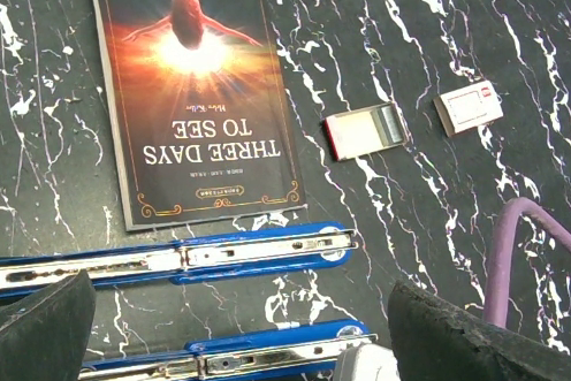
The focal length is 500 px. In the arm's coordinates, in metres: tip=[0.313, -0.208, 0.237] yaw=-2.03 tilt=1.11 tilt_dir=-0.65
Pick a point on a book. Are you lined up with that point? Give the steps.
Book: pixel (197, 97)
Where the gripper would land if lowered straight down: (127, 307)
Gap right in the image ≈ 0.042 m
Gap up in the image ≈ 0.158 m
Image right, in the arm's axes = (cos(yaw), sin(yaw)) = (cos(-2.03), sin(-2.03)) = (-0.443, -0.896)
Image up, in the arm's axes = (-sin(yaw), cos(yaw)) = (0.896, -0.443)
Move = gap right × image right + gap up × image up = 0.042 × (-0.443, -0.896) + 0.158 × (0.896, -0.443) = (0.123, -0.108) m
New position = tip + move = (0.313, -0.208) + (0.123, -0.108) = (0.436, -0.316) m
Length of the move = √(0.123² + (-0.108)²) = 0.164 m
Lined up (within 0.02 m)? 0.164 ≥ 0.02, so no
